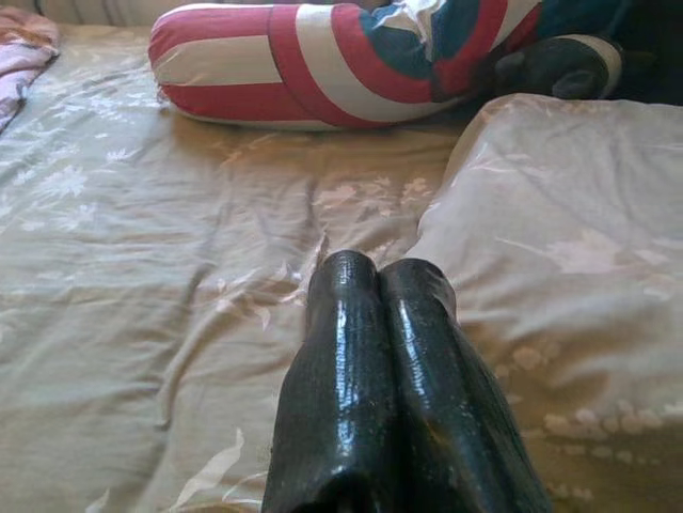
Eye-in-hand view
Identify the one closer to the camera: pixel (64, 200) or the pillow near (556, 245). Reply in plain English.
It looks like the pillow near (556, 245) is nearer.
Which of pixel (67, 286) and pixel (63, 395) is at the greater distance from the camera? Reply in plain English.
Probably pixel (67, 286).
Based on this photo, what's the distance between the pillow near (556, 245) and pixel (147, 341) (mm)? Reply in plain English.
~398 mm
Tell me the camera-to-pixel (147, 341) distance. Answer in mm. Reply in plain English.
Around 422 mm.
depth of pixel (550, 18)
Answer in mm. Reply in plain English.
Looks like 695 mm.
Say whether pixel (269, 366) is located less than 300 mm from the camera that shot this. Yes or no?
No
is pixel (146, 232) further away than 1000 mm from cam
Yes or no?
No
